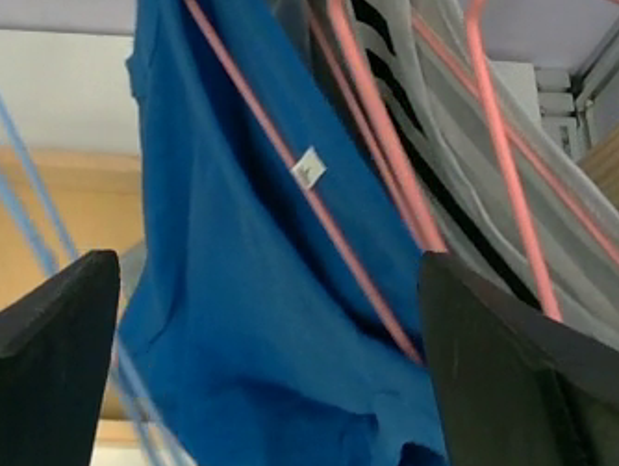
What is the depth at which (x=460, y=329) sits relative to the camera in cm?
11.5

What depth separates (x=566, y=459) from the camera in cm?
7.6

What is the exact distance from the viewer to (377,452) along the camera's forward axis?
400mm

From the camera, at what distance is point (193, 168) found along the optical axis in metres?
0.410

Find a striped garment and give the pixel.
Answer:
(369, 30)

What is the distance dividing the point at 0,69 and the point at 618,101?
0.634m

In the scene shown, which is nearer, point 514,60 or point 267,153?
point 267,153

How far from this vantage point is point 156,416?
55.6 cm

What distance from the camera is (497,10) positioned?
700 millimetres

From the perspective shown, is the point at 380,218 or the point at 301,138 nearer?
the point at 380,218

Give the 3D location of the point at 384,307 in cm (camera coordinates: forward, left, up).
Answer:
(28.1, -2.8, -2.8)

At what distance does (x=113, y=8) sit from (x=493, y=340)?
680mm

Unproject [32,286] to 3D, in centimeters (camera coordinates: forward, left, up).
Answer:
(62.7, 24.2, -4.7)

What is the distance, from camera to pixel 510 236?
0.361 m

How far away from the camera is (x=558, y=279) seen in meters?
0.350

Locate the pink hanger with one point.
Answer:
(271,132)

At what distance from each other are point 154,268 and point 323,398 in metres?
0.155

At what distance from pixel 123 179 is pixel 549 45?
457 millimetres
